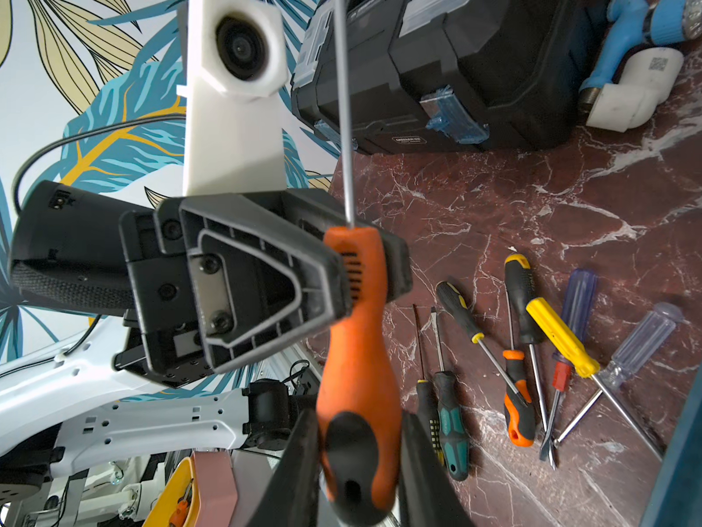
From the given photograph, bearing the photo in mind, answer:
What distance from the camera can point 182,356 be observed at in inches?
5.14

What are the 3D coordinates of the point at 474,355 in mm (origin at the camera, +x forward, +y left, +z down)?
(340, -145, 100)

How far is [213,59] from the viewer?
116mm

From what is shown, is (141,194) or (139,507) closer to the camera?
(141,194)

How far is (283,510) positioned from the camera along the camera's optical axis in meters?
0.060

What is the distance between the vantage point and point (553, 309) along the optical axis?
28.7cm

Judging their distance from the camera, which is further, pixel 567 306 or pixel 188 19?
pixel 567 306

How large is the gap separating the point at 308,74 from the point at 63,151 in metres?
0.420

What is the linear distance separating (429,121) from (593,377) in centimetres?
26.7

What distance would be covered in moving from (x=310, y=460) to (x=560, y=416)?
11.52 inches

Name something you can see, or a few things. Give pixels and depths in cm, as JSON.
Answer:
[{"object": "orange screwdriver", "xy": [358, 366], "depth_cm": 8.2}]

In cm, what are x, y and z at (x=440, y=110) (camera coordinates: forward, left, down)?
(29.1, -9.1, -14.3)

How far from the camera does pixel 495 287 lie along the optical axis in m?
0.337

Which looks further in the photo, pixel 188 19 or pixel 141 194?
pixel 141 194

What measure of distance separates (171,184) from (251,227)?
600 millimetres

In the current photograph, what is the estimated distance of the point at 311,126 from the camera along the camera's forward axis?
1.656 ft

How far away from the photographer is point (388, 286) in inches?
3.61

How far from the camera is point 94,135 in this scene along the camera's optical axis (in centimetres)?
50.4
